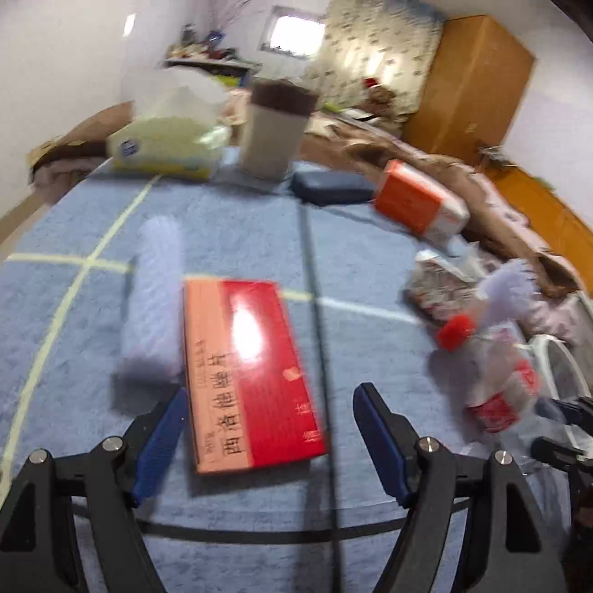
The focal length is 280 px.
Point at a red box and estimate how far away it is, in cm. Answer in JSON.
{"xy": [254, 417], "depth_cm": 12.1}
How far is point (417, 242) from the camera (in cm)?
32.0
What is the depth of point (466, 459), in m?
0.063
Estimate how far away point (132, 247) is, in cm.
19.2
